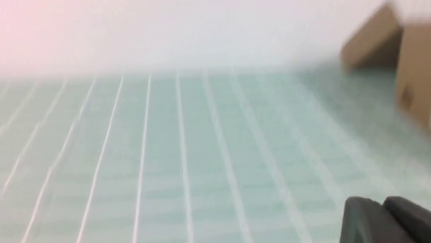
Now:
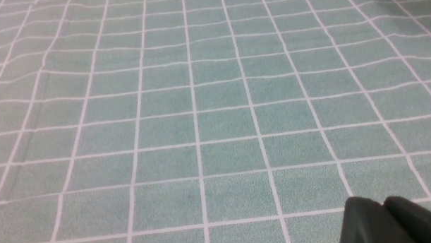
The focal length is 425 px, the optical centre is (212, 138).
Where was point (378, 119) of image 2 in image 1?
hidden
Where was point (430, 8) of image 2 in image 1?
[403, 143]
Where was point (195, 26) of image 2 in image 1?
[191, 150]
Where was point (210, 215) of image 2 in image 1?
out of view
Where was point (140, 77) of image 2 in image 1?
[138, 192]
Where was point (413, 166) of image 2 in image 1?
out of view
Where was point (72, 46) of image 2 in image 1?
[76, 164]
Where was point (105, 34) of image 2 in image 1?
[108, 154]
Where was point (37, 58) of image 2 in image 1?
[42, 174]
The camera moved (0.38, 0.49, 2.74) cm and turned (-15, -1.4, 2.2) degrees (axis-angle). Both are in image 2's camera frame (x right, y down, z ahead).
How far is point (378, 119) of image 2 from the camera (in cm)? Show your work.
Same point in image 1: hidden, so can't triangulate
Depth by eye ≈ 31.4 cm
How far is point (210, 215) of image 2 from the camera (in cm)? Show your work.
Same point in image 1: out of view, so can't triangulate
Depth by eye ≈ 25.9 cm
